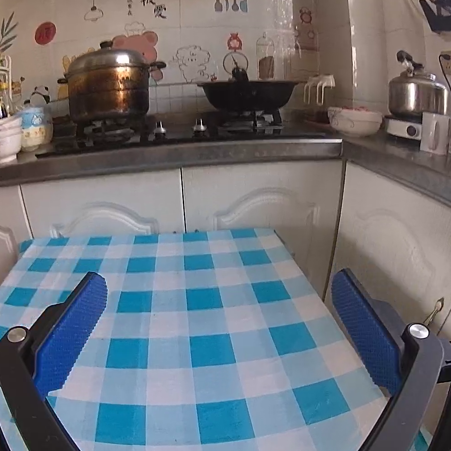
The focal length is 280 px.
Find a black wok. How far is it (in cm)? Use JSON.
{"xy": [231, 96], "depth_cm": 74.7}
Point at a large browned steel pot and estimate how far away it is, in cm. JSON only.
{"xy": [107, 82], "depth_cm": 65.9}
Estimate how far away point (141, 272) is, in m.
0.495
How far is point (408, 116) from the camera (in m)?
0.641
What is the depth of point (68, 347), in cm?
7.5
